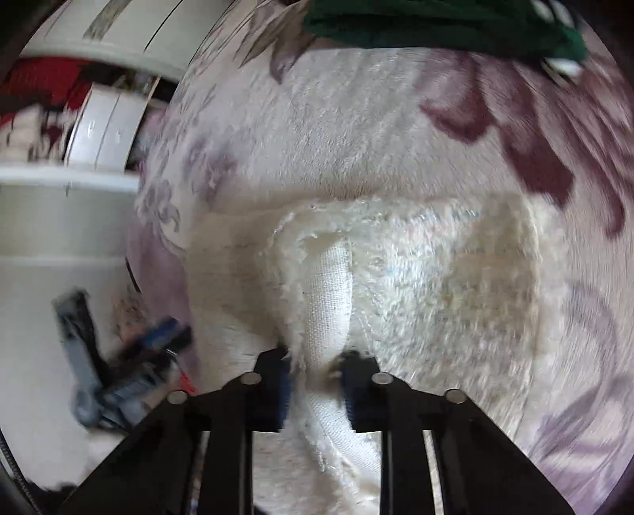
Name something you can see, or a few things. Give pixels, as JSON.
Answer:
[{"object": "white garment", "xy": [435, 286]}]

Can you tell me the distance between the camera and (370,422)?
7.1 centimetres

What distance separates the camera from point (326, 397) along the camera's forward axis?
0.368 feet

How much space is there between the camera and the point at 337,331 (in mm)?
108
